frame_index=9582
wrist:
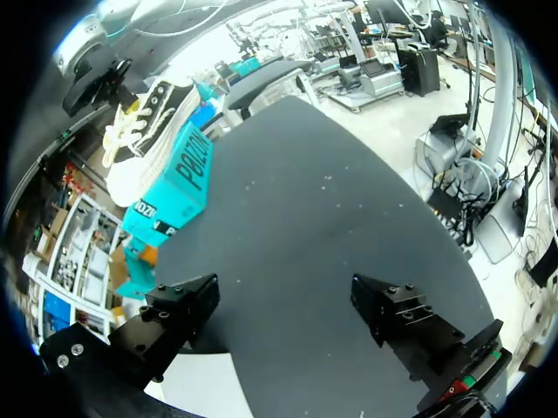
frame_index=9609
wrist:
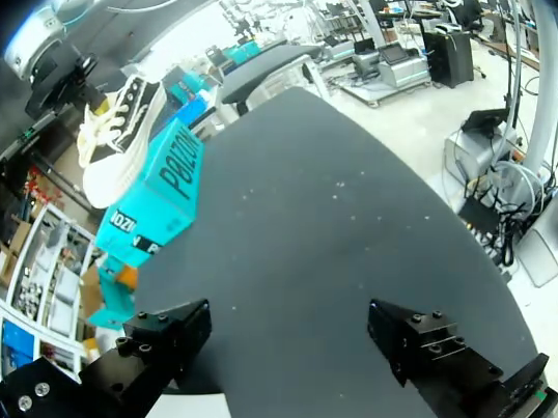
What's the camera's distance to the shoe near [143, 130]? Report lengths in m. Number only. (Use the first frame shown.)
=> 0.17
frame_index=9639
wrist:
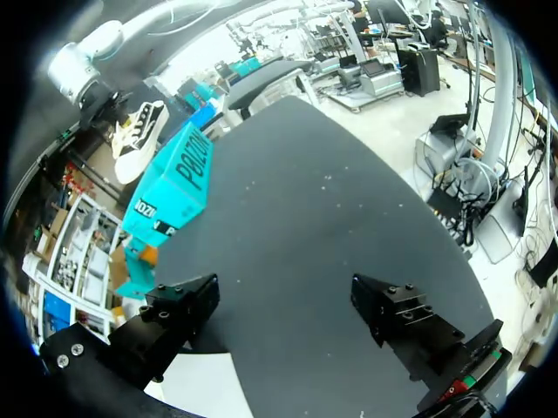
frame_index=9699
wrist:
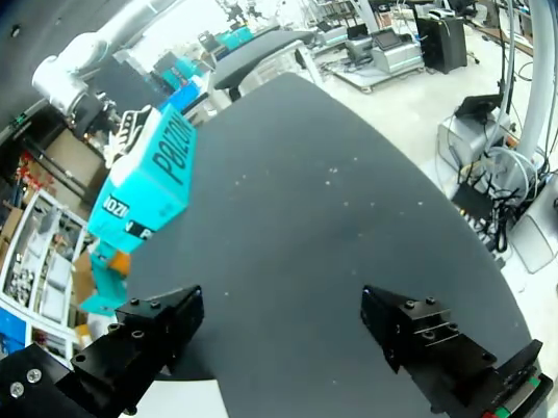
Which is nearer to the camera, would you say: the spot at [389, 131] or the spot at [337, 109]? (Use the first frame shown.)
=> spot at [389, 131]
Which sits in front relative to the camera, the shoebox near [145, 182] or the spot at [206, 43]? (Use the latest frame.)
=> shoebox near [145, 182]
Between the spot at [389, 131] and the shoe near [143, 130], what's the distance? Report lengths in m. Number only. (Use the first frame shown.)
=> 1.61
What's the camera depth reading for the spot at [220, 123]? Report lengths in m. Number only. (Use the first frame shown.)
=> 1.26
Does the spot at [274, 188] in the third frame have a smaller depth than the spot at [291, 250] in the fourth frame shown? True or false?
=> false
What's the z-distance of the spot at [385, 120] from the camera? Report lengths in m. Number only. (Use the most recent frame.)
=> 1.31
